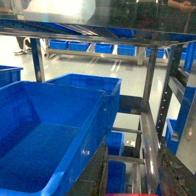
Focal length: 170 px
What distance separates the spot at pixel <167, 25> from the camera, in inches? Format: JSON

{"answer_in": 6.1}

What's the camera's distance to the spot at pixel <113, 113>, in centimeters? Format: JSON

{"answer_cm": 76.9}

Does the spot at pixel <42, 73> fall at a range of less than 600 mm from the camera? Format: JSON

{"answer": false}

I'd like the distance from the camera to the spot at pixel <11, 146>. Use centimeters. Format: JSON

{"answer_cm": 55.7}

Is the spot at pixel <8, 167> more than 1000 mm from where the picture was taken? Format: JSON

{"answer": false}

